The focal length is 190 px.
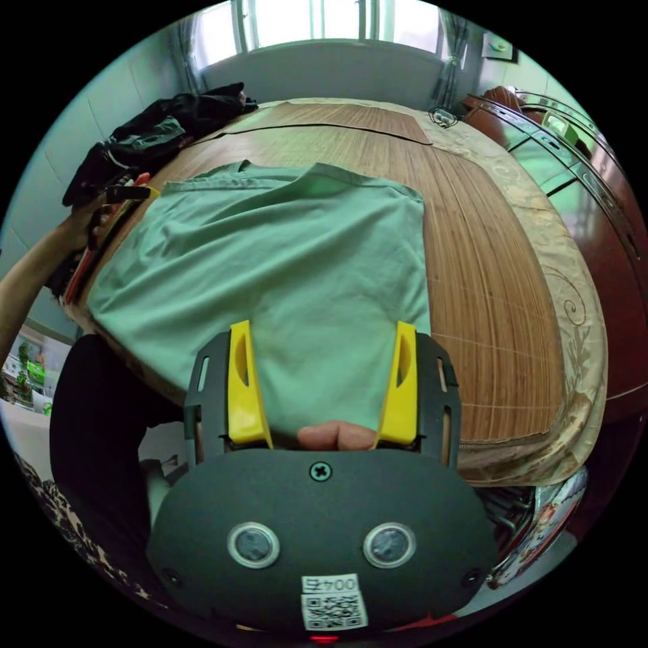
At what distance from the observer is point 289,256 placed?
212 millimetres

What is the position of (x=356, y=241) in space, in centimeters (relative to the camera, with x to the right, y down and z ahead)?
(3.8, -10.6, 21.4)

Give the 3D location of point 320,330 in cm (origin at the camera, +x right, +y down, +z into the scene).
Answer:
(-0.5, 0.1, 18.3)

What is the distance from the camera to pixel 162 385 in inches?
7.45

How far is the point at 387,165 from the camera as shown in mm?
324

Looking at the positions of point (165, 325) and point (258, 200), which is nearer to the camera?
point (165, 325)

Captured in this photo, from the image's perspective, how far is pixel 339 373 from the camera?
0.168 meters

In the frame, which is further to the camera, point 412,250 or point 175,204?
point 175,204

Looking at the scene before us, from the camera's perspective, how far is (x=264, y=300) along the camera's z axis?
195 millimetres

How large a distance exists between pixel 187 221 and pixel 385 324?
0.368m

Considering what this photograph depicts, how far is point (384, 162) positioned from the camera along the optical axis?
0.329 meters

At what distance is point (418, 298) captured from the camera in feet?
0.627

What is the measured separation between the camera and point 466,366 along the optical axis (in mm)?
180

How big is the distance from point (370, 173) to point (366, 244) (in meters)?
0.245

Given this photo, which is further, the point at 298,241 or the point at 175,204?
the point at 175,204

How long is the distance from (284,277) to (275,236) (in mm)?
70

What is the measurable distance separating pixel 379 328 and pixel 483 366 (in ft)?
0.478

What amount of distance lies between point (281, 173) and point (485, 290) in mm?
402

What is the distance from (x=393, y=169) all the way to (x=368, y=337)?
16.10 inches

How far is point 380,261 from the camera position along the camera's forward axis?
20.6cm

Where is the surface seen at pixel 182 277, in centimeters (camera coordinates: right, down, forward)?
(-20.0, -7.2, 21.6)
